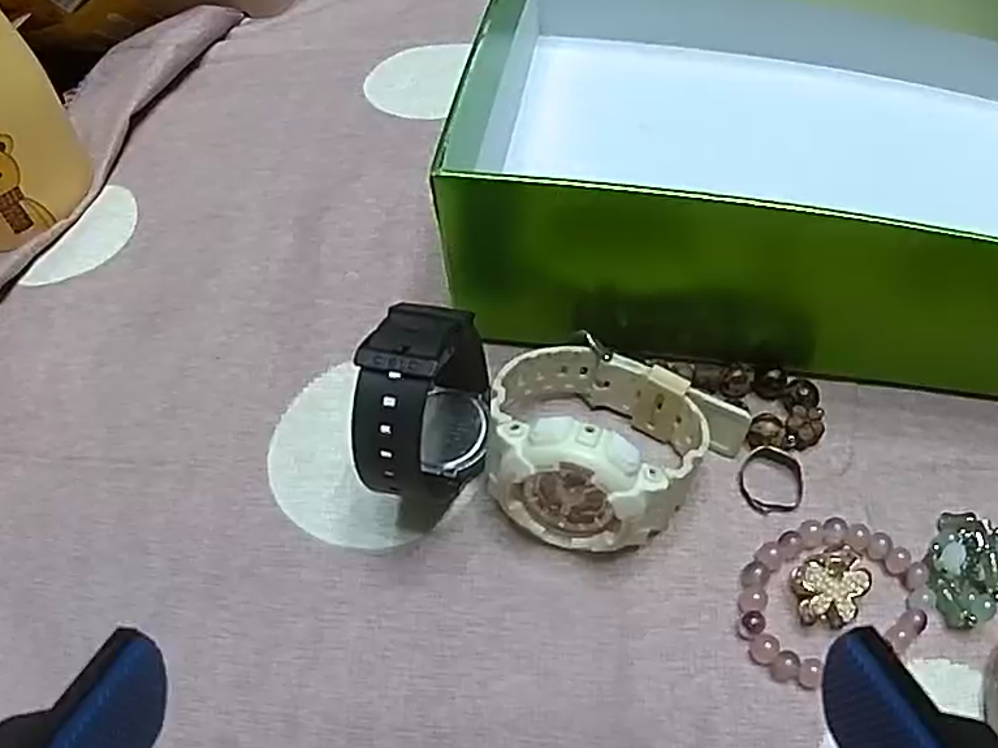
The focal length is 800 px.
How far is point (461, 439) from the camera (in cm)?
24.5
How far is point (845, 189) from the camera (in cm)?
30.6
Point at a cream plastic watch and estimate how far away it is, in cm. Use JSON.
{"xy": [566, 480], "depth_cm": 20.7}
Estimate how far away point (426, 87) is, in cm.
36.6
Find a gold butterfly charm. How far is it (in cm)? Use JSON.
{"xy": [826, 580], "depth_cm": 20.7}
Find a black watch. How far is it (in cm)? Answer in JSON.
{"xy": [422, 398], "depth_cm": 19.0}
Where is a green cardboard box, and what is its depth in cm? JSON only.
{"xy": [711, 141], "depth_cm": 32.7}
